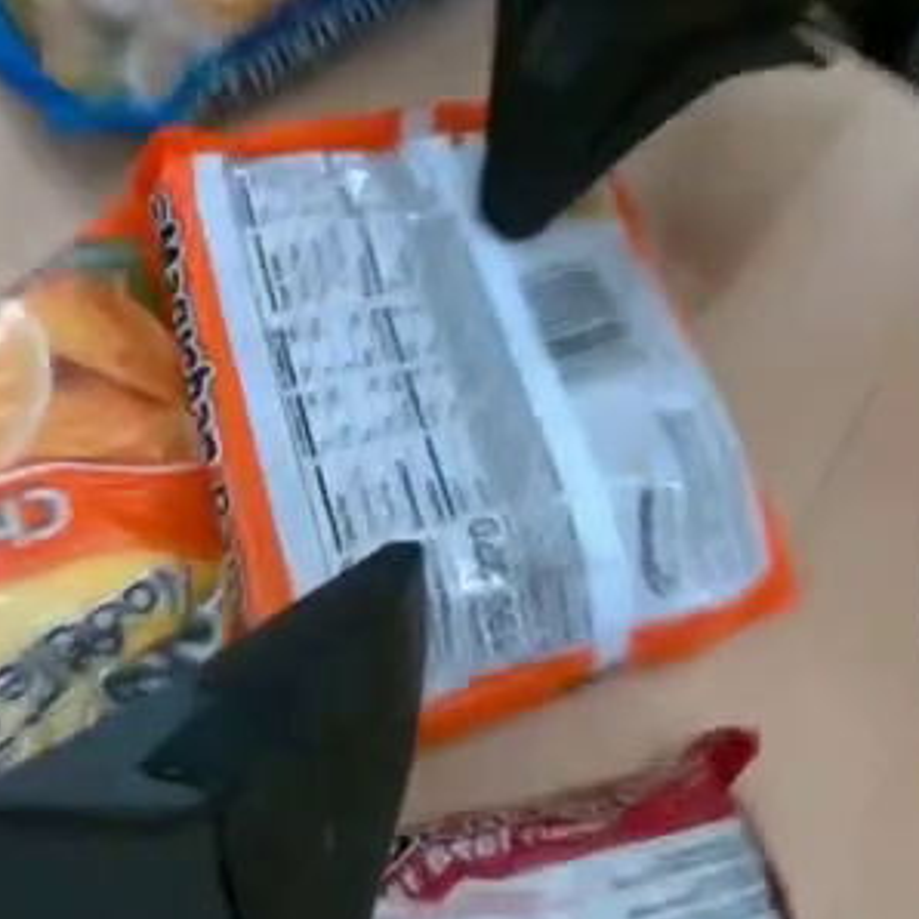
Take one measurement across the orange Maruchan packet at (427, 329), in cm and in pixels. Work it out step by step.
Actual size ~ 13.0 cm
Edges: (353, 118), (555, 694)
Size in pixels = sqrt((555 - 353)**2 + (694 - 118)**2) = 610 px
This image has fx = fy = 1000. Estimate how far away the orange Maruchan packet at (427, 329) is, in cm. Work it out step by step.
Distance = focal length * actual size / size in pixels = 1000 * 13.0 / 610 = 21.3 cm
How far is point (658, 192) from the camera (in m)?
0.276
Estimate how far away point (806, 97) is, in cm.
30.0
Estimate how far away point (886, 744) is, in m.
0.228
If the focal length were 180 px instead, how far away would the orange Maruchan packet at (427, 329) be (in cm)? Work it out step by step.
Distance = focal length * actual size / size in pixels = 180 * 13.0 / 610 = 3.8 cm
